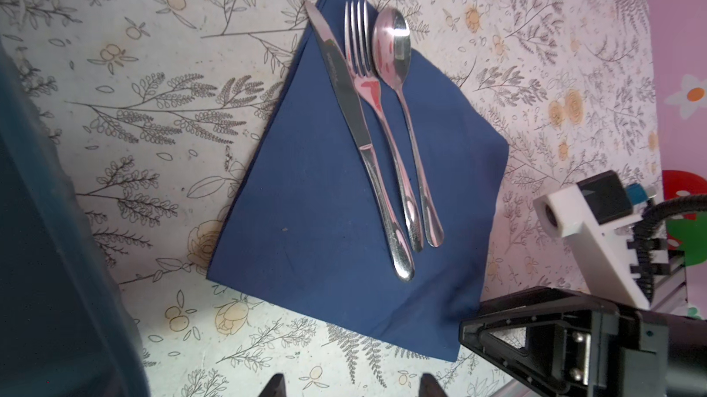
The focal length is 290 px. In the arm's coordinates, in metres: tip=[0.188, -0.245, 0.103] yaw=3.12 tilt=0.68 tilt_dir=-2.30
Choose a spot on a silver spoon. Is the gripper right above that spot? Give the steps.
Silver spoon: at (390, 40)
Where the gripper would land: (277, 317)
Error right in the picture ≈ 0.072 m
Error up in the picture ≈ 0.174 m
Picture right, in the arm's axes = (cos(yaw), sin(yaw)) = (cos(3.12), sin(3.12)) = (-1.000, 0.022)
Picture up, in the arm's axes = (-sin(yaw), cos(yaw)) = (-0.022, -1.000)
Move = error right * picture right + error up * picture up = 0.072 * (-1.000, 0.022) + 0.174 * (-0.022, -1.000) = (-0.076, -0.172) m
New position = tip + move = (0.188, -0.245) + (-0.076, -0.172) = (0.112, -0.417) m
Distance to move = sqrt((-0.076)^2 + (-0.172)^2) = 0.188 m
Lined up (within 0.02 m)? 0.188 >= 0.02, so no
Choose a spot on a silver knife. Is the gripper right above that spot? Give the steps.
Silver knife: at (329, 49)
Where the gripper would land: (277, 317)
Error right in the picture ≈ 0.031 m
Error up in the picture ≈ 0.163 m
Picture right, in the arm's axes = (cos(yaw), sin(yaw)) = (cos(3.12), sin(3.12)) = (-1.000, 0.022)
Picture up, in the arm's axes = (-sin(yaw), cos(yaw)) = (-0.022, -1.000)
Move = error right * picture right + error up * picture up = 0.031 * (-1.000, 0.022) + 0.163 * (-0.022, -1.000) = (-0.035, -0.162) m
New position = tip + move = (0.188, -0.245) + (-0.035, -0.162) = (0.153, -0.407) m
Distance to move = sqrt((-0.035)^2 + (-0.162)^2) = 0.166 m
Lined up (within 0.02 m)? 0.166 >= 0.02, so no
